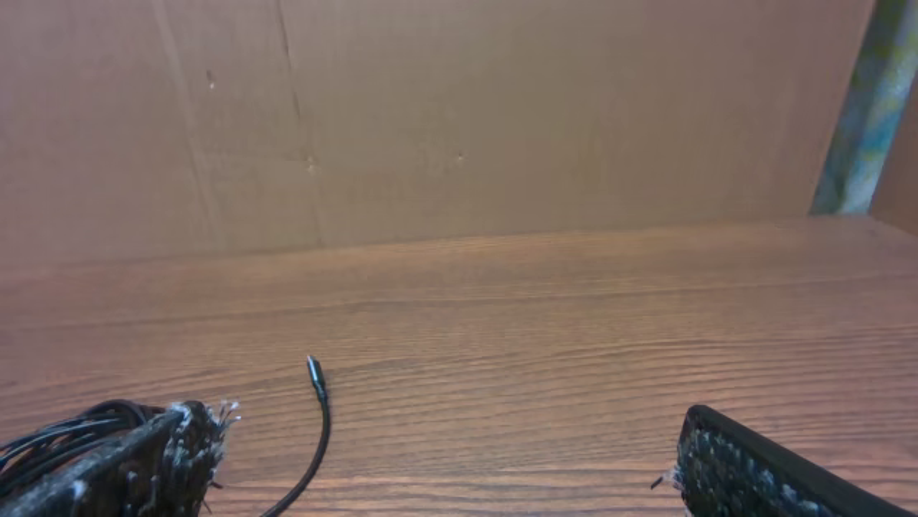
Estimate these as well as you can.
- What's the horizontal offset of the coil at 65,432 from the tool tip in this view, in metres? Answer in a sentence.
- Lining my fingers up with the coil at 65,432 takes a sideways move of 0.276 metres to the left.
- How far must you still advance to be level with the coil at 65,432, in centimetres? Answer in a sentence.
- The gripper's remaining advance to be level with the coil at 65,432 is 17.0 centimetres.
